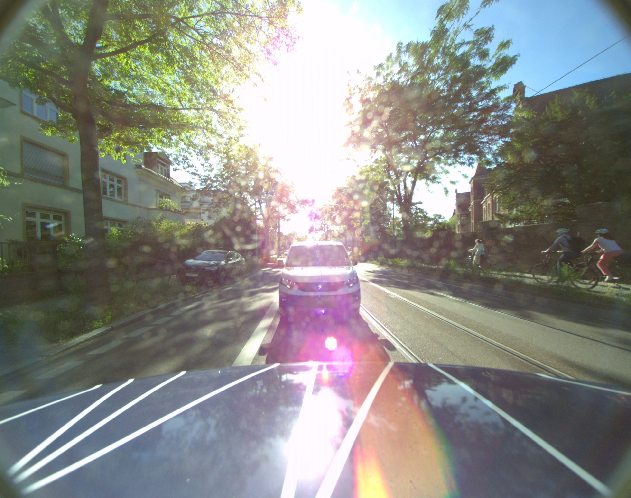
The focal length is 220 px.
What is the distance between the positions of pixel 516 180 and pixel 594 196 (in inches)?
161

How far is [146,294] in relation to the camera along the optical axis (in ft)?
22.5

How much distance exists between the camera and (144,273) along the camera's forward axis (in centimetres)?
1118

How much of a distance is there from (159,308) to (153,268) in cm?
700

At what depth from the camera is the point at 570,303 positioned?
591cm

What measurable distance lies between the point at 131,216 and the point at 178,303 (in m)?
14.4

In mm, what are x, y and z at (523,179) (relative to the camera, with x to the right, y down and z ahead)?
(12195, -4251, 13055)

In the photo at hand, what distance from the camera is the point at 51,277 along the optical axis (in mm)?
7147

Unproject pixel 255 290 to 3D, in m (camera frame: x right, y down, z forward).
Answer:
(-2.60, 1.67, 9.49)

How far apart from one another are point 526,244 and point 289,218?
119 ft

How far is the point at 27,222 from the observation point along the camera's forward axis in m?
10.7

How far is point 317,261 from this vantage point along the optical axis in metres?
5.68

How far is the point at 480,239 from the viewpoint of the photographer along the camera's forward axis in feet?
42.9

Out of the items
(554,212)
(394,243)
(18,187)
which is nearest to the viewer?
(18,187)

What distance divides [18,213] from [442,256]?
2445 cm

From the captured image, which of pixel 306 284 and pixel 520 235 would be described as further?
pixel 520 235

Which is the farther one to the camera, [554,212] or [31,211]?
[554,212]

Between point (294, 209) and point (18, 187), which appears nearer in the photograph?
point (18, 187)

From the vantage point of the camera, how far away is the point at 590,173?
33.8ft

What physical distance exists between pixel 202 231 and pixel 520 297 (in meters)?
23.7

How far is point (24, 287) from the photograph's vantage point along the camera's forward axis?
648 cm

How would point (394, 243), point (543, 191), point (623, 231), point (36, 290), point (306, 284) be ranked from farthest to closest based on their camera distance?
point (394, 243)
point (543, 191)
point (623, 231)
point (36, 290)
point (306, 284)

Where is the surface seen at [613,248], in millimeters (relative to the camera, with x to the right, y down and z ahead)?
(8783, -94, 6554)
